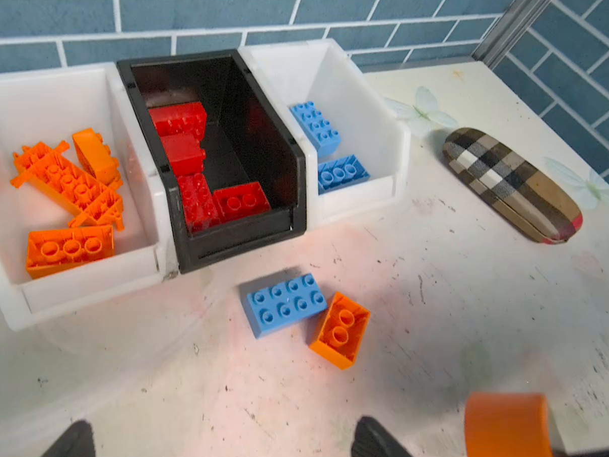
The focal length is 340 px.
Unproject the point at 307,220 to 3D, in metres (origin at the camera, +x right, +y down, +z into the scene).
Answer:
(-0.001, -0.006, 0.312)

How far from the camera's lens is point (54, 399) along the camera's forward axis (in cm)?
19.9

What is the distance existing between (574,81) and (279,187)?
56.0 centimetres

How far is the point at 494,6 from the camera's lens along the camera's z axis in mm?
627

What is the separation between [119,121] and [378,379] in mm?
299

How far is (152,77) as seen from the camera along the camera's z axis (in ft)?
0.968

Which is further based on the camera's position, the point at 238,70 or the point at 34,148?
the point at 238,70

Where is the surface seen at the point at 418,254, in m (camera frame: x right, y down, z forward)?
(0.111, 0.026, 0.388)

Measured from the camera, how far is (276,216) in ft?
0.964

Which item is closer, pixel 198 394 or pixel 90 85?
pixel 198 394

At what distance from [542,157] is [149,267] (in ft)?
1.820

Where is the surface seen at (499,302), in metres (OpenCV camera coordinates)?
(0.186, 0.069, 0.394)

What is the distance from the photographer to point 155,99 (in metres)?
0.313

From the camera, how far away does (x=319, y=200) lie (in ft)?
1.025

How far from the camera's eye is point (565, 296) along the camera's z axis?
433mm

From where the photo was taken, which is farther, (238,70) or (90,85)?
(238,70)

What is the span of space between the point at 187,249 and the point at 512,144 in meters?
0.495

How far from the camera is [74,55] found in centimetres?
32.5

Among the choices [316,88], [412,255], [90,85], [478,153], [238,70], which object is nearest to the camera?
[90,85]

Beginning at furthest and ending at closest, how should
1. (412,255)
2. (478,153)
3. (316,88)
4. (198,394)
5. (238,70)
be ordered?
(478,153) > (316,88) > (412,255) > (238,70) > (198,394)

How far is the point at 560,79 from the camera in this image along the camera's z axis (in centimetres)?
65.1

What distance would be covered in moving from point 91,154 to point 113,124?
0.041 m

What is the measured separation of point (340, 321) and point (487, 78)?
0.525 metres
